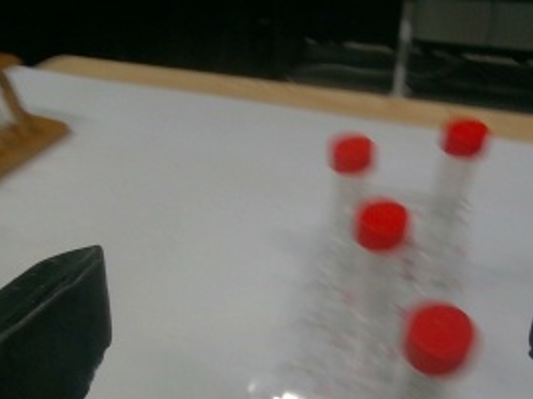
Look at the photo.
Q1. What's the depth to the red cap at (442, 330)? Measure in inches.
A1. Looks like 4.9 inches.

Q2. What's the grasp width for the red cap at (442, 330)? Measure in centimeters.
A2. It measures about 1.9 centimeters.

